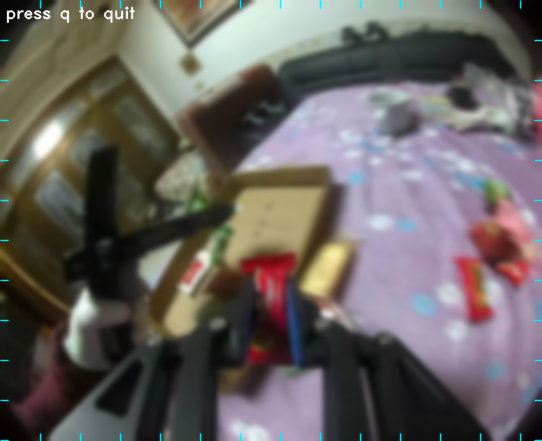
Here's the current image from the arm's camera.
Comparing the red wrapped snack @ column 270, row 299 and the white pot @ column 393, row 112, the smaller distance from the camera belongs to the red wrapped snack.
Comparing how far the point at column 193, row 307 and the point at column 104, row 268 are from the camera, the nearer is the point at column 104, row 268.
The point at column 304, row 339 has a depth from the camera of 7.1 cm.
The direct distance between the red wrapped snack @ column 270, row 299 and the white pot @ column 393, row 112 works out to 34.5 cm.
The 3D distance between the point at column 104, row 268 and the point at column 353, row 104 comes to 58.0 cm.
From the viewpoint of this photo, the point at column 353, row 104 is 44.0 cm away.
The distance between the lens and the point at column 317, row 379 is 15.0 cm.
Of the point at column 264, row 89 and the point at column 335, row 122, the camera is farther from the point at column 264, row 89.
